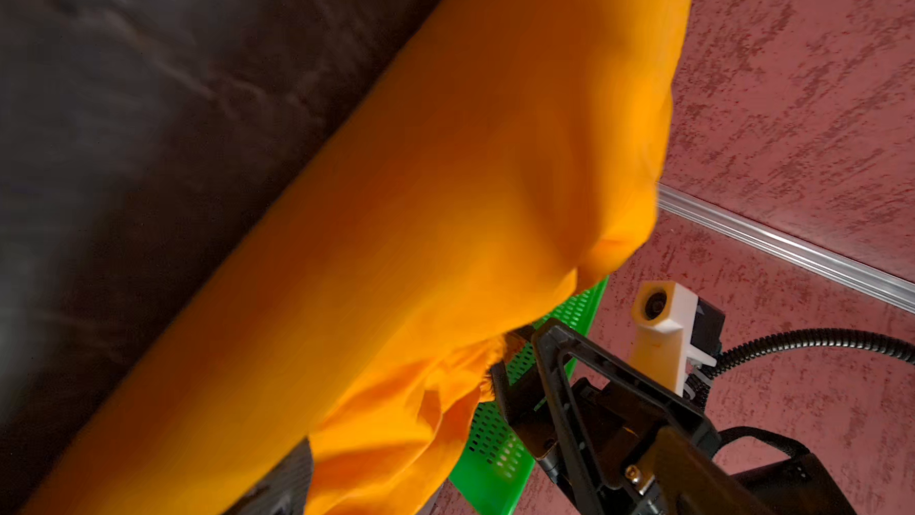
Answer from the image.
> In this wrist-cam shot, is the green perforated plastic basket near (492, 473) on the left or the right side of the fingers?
right
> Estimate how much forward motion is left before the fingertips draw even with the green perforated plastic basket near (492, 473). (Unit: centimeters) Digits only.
17.4
